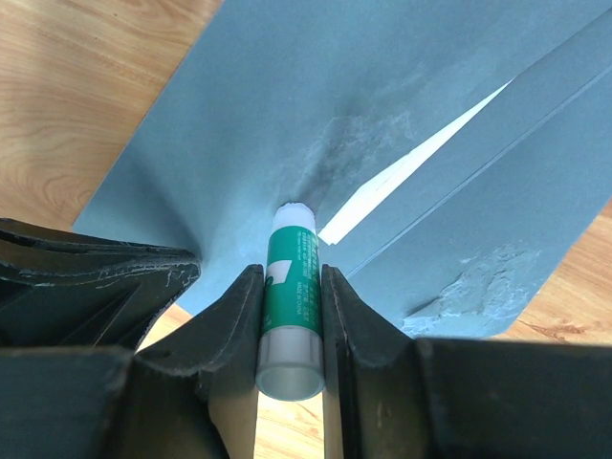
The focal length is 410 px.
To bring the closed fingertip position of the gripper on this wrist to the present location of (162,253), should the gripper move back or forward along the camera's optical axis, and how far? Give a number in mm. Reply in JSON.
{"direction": "forward", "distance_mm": 19}

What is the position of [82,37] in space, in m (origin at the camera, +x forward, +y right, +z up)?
(0.148, -0.083, 0.071)

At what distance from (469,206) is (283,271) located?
0.268 ft

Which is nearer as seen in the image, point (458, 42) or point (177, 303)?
point (458, 42)

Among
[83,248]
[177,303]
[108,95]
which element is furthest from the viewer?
[177,303]

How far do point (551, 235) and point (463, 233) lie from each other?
0.106 feet

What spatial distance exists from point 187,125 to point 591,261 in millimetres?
175

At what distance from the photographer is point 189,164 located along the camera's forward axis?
0.168 meters

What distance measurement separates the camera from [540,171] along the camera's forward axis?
0.512 feet

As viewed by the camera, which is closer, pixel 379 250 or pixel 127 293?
pixel 127 293

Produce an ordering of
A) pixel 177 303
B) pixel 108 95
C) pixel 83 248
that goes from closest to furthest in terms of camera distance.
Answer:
pixel 83 248
pixel 108 95
pixel 177 303

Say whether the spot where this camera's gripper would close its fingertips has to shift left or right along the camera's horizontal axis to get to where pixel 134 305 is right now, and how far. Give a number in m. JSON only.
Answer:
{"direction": "left", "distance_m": 0.054}

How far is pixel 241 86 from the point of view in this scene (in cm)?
15.1

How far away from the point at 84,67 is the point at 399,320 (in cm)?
17.0

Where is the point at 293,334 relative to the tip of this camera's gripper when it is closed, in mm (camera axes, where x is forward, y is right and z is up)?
(-36, 8, -12)

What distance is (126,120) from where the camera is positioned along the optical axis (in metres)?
0.162

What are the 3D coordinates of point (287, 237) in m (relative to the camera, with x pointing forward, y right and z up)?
(0.149, -0.007, -0.003)

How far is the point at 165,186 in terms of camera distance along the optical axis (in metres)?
0.174

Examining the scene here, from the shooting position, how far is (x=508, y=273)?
0.555ft

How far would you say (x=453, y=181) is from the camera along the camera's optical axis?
16.1cm

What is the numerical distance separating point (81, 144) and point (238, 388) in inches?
5.34

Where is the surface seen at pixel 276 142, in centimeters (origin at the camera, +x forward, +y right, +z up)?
(16.0, -1.2, 3.4)

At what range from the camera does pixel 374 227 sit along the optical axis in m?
0.174

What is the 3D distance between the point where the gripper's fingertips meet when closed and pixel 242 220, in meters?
0.040

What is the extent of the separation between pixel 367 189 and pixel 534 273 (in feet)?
0.242

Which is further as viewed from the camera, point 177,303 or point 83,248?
point 177,303

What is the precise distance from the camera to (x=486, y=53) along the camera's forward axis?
0.139 metres
